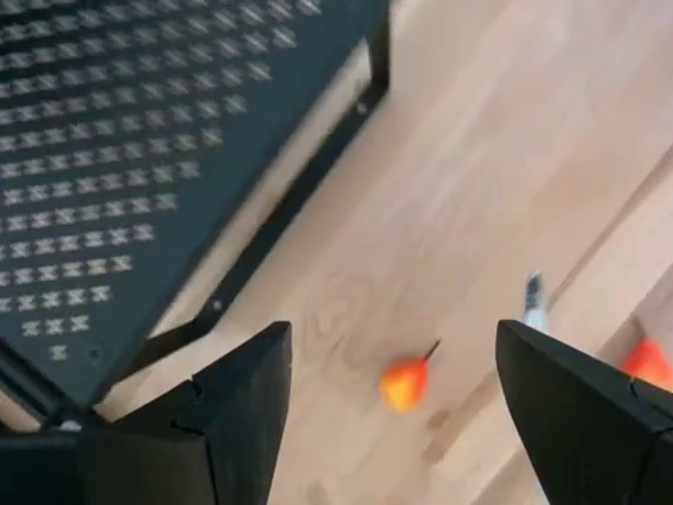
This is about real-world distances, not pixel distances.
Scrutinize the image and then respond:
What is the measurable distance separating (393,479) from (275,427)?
249 millimetres

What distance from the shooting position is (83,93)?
0.18 m

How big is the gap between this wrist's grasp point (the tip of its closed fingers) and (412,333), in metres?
0.20

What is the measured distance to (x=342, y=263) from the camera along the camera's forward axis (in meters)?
0.31

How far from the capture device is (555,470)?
3.10 inches

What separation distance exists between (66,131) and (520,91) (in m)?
0.26

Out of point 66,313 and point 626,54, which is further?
point 626,54

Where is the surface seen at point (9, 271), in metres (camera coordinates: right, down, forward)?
(-0.133, 0.008, 0.186)

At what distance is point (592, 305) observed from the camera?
0.953ft

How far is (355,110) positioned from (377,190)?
0.06 metres

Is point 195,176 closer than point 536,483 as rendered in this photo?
Yes

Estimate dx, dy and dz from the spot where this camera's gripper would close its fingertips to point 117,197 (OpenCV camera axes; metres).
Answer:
(-0.100, -0.042, 0.072)

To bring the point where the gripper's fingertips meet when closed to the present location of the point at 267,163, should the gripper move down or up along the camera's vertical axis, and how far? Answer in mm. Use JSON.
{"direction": "up", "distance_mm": 54}

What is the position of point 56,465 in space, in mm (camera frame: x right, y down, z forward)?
(-22, 17, 36)

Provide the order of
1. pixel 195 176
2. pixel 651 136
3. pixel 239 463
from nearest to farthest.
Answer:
1. pixel 239 463
2. pixel 195 176
3. pixel 651 136

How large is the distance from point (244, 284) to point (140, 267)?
137 millimetres

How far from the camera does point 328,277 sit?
0.31m

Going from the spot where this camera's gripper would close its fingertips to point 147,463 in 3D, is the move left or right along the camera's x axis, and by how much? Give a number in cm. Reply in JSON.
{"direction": "left", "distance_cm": 3.2}

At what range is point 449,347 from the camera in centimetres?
30.1

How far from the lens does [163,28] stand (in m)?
0.18

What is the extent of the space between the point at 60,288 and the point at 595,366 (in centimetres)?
18.9

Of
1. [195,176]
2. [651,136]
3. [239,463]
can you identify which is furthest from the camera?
[651,136]

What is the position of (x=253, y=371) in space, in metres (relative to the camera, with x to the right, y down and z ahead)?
(-0.014, 0.020, 0.077)

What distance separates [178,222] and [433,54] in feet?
0.70

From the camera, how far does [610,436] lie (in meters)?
0.06

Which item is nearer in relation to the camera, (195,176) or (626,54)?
(195,176)

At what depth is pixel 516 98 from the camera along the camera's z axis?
29.6 cm
